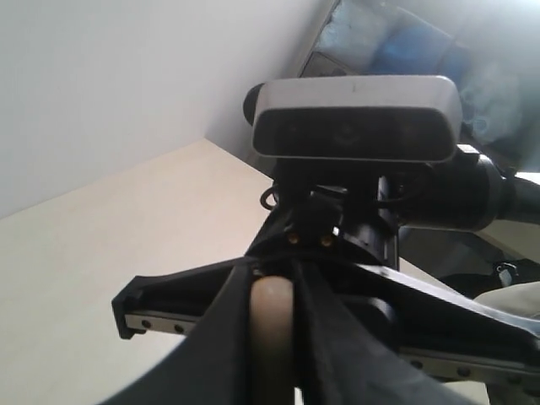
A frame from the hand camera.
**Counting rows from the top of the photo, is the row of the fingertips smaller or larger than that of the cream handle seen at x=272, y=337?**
smaller

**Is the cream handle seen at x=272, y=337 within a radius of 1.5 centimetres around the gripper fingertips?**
no

